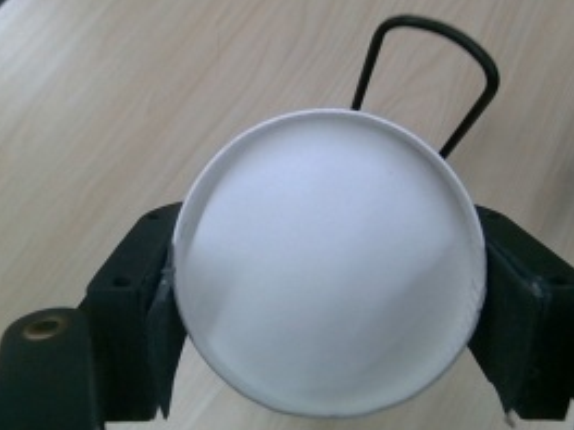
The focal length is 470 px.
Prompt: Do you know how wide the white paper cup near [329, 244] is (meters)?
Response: 0.054 meters

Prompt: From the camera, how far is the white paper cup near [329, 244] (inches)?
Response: 3.3 inches

